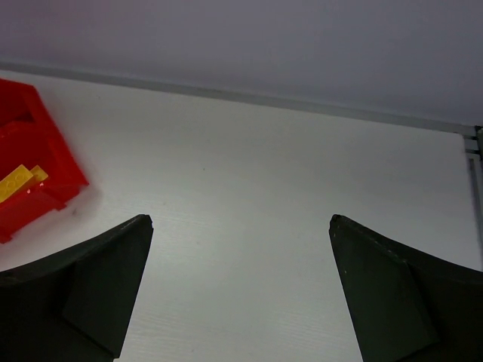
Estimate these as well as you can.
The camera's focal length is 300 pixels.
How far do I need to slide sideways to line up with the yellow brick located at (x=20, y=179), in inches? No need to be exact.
Best guess: 13 in to the left.
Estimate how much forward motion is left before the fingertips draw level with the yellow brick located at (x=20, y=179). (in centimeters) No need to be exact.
Close to 21 cm.
